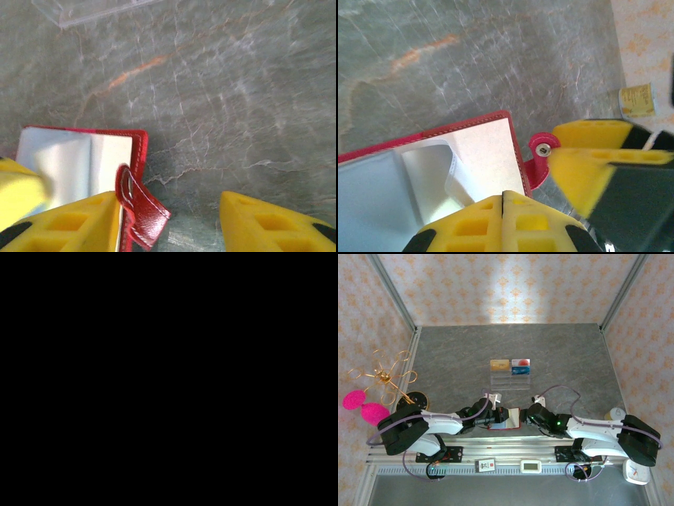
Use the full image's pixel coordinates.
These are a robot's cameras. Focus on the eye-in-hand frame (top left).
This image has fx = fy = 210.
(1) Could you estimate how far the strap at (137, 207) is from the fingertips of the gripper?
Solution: 1.9 cm
